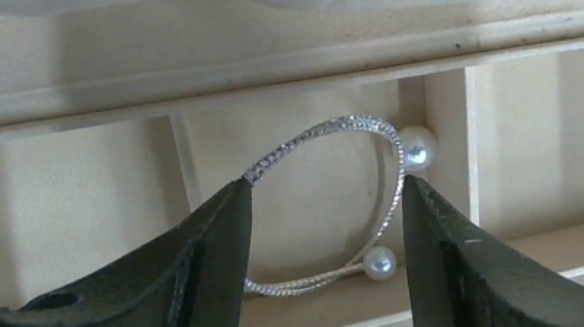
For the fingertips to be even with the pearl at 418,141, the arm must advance 38 mm.
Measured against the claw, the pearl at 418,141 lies right.
